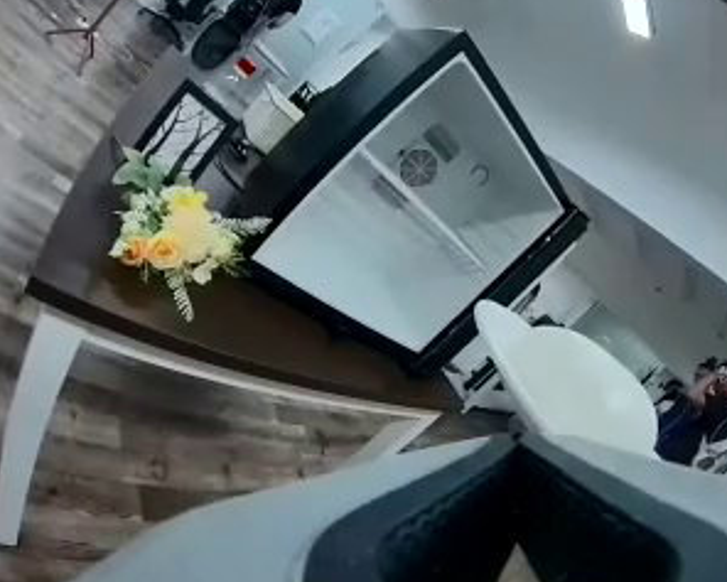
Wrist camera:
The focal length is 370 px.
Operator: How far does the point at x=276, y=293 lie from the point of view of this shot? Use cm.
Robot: 63.3 centimetres.
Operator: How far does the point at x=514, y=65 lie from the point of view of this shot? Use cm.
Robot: 359.3 centimetres.
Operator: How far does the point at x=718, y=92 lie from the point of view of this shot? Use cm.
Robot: 176.8 centimetres.
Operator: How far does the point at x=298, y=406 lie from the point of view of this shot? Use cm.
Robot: 177.1 centimetres.
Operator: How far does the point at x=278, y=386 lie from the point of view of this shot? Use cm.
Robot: 55.8 centimetres.
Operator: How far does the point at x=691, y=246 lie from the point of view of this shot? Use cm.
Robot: 206.7 centimetres.
